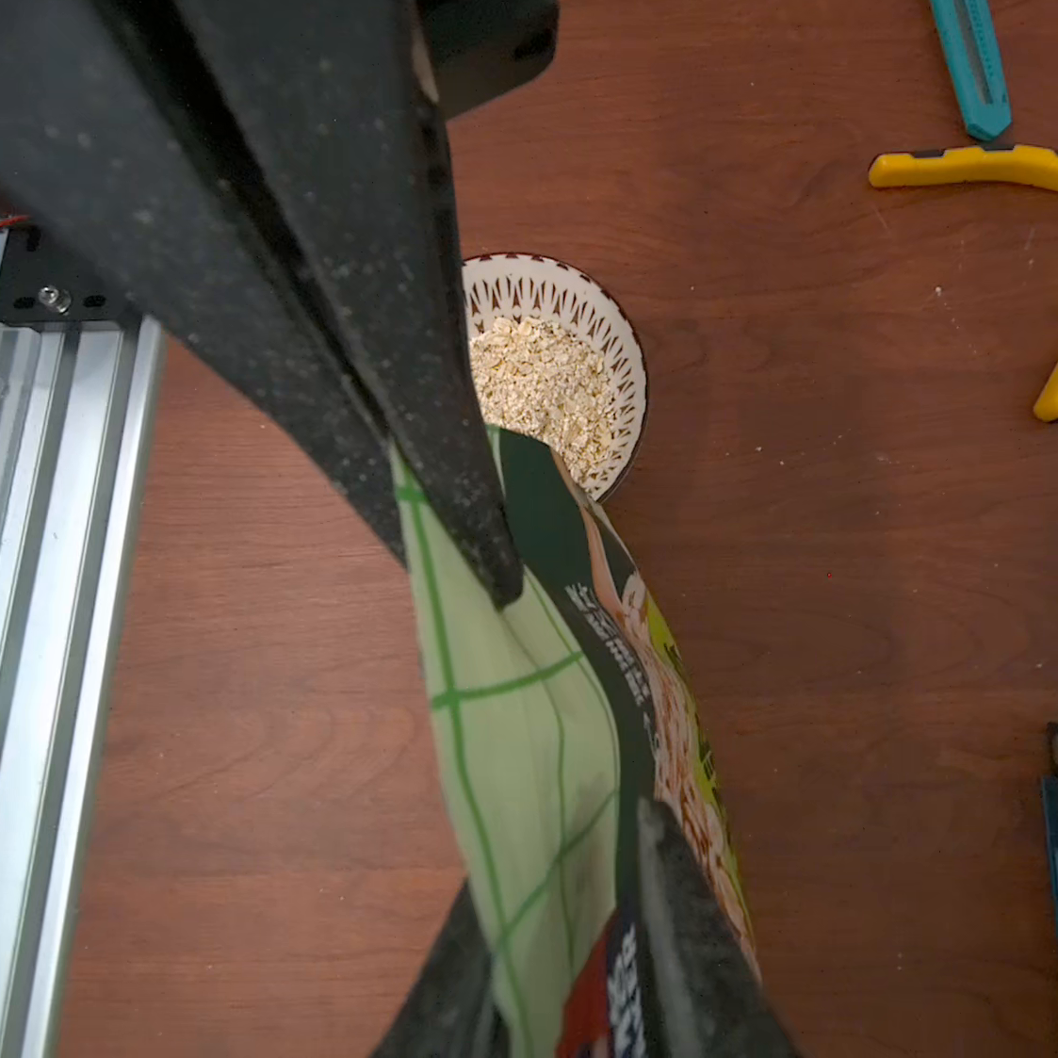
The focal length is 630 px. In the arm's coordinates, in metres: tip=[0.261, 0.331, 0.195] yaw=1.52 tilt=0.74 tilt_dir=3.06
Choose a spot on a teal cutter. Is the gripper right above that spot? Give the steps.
Teal cutter: at (969, 27)
Where the gripper would land: (581, 736)
Error right in the picture ≈ 0.211 m
Error up in the picture ≈ 0.346 m
Picture right, in the arm's axes = (cos(yaw), sin(yaw)) = (cos(1.52), sin(1.52)) = (0.051, 0.999)
Picture up, in the arm's axes = (-sin(yaw), cos(yaw)) = (-0.999, 0.051)
Move = error right · picture right + error up · picture up = 0.211 · (0.051, 0.999) + 0.346 · (-0.999, 0.051) = (-0.335, 0.228) m
Goal = tip + move = (0.261, 0.331) + (-0.335, 0.228) = (-0.074, 0.559) m
Distance to move = √((-0.335)² + 0.228²) = 0.405 m
Lined up (within 0.02 m)? 0.405 ≥ 0.02, so no
